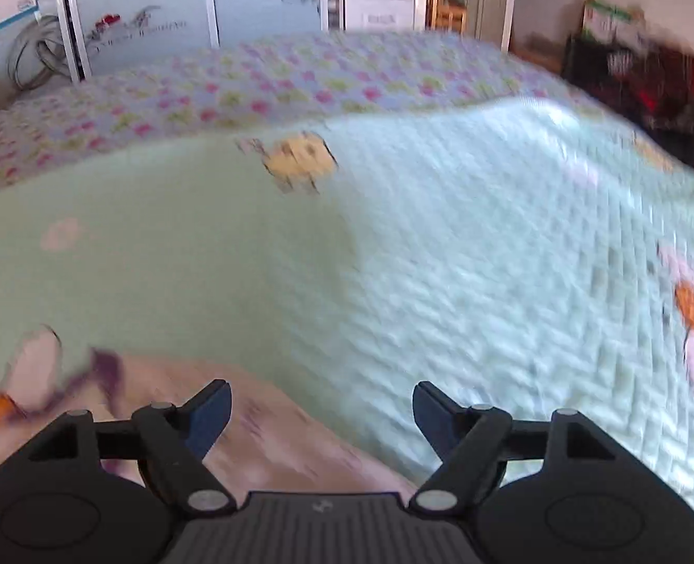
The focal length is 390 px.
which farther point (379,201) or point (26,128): Point (26,128)
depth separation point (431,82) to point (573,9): 84.1 cm
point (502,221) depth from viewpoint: 32.6 cm
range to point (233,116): 50.3 cm
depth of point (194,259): 28.9 cm
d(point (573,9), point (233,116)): 211.5 cm
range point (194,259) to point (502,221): 26.3 cm
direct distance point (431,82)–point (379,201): 41.3 cm
